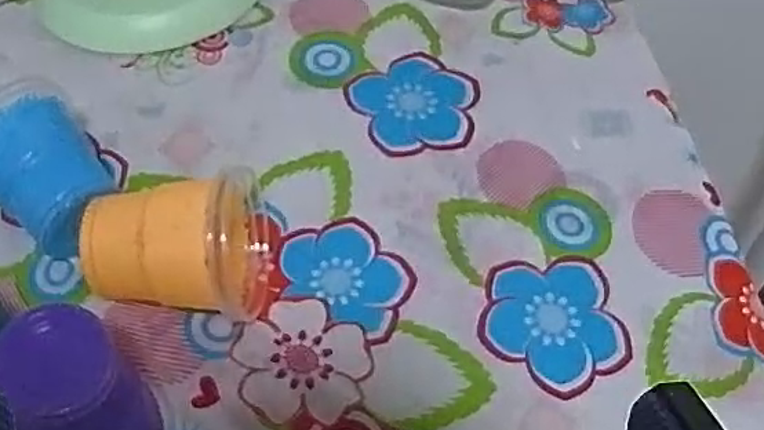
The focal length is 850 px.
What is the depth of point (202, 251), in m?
0.391
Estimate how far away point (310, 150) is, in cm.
51.9
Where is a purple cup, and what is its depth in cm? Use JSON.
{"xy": [84, 410], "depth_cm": 31.9}
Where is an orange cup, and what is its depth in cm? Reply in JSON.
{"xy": [184, 241], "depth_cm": 39.4}
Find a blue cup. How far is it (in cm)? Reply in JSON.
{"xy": [31, 155], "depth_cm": 43.7}
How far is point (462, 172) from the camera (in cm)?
50.3
